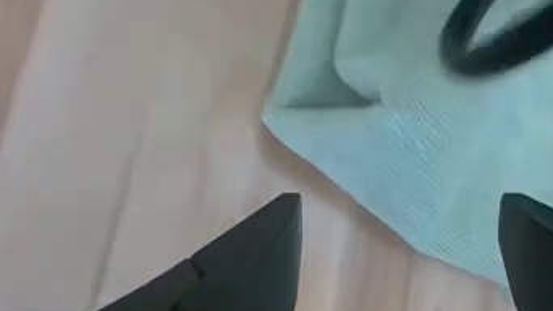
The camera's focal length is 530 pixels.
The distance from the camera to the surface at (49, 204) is 196 mm.
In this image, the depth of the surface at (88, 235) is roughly 198 mm.
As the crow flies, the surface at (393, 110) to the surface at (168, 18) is 97 mm.
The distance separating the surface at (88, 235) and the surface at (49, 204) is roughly 17 mm.
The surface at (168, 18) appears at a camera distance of 211 mm.
